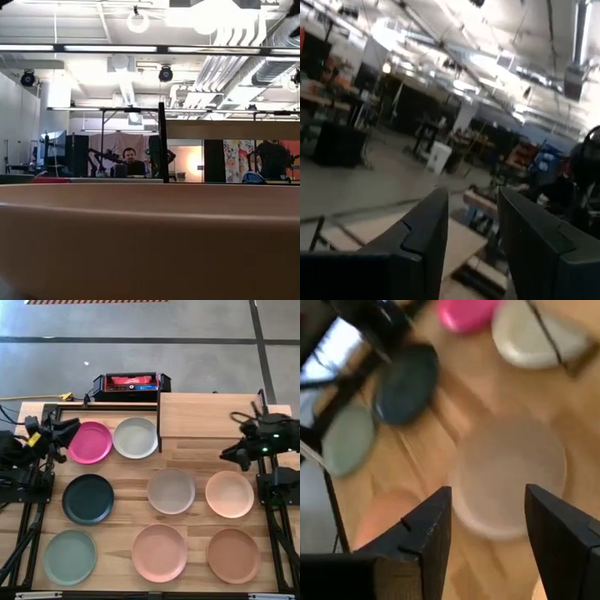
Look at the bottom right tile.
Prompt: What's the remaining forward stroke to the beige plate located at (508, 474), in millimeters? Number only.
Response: 270

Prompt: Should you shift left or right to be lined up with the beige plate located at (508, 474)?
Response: right

